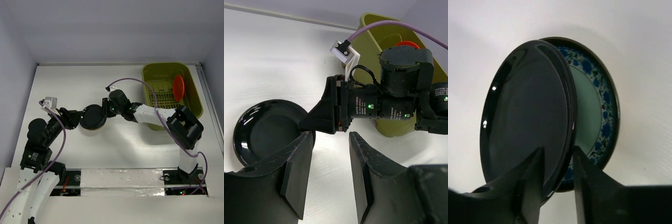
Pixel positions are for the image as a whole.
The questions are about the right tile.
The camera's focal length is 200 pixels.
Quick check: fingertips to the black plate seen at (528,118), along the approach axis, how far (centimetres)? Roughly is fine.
4 cm

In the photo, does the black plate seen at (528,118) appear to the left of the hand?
Yes

